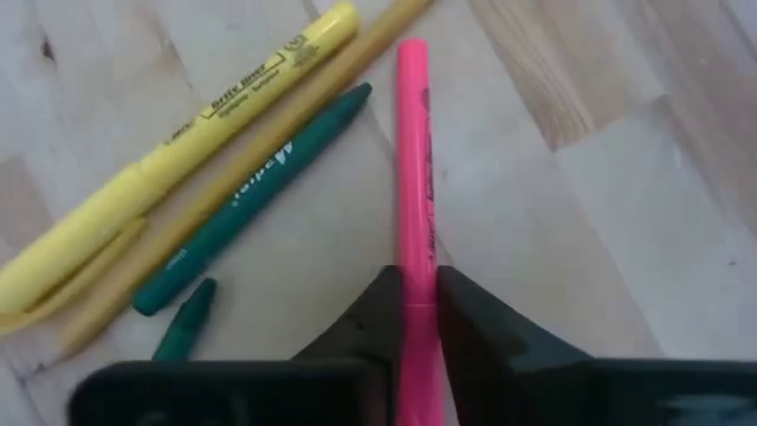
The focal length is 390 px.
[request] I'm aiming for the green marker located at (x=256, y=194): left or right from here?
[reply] The answer is left.
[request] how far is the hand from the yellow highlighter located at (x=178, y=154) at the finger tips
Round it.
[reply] That's about 3 in.
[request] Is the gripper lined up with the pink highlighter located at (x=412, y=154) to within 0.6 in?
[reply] Nope
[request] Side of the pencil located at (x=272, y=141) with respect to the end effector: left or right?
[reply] I'd say left.
